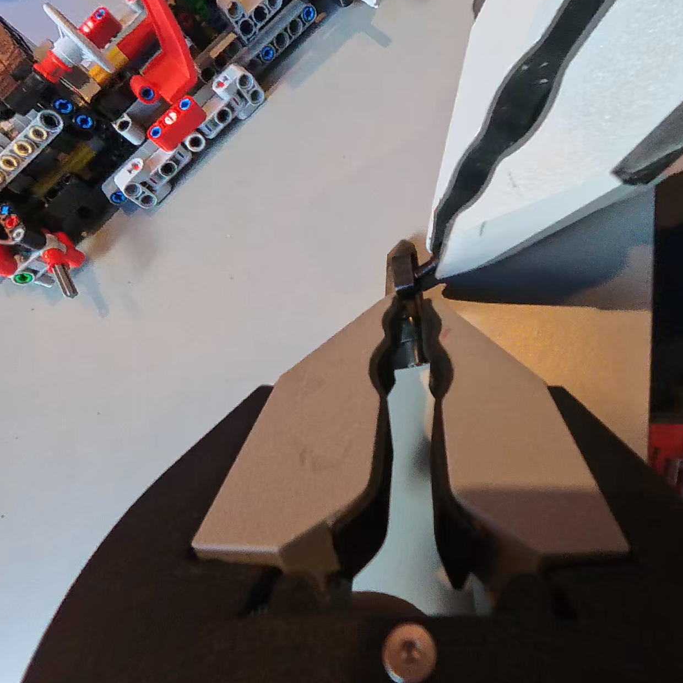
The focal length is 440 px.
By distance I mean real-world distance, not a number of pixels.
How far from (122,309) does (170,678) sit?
0.18 m

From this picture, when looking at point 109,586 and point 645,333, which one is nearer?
point 109,586

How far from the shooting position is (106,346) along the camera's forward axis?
204 mm

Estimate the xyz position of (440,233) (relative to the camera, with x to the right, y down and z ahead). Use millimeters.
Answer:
(33, -35, 139)

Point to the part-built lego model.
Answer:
[114,73]

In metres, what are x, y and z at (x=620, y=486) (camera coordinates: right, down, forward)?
(0.046, 0.024, 0.066)

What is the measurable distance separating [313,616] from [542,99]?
4.99 inches

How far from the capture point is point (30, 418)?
0.689 ft

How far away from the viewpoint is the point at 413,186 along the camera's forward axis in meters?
0.17

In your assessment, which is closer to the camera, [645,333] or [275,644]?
[275,644]

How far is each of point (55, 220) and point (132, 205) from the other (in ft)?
0.10

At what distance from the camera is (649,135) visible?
0.08 metres

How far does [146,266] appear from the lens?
0.21 m

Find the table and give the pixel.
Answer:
[228,388]

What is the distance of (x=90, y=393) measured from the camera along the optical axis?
0.20 meters

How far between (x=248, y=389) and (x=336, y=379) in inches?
3.20

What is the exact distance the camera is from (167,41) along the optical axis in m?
0.19

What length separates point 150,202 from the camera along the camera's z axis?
8.31 inches
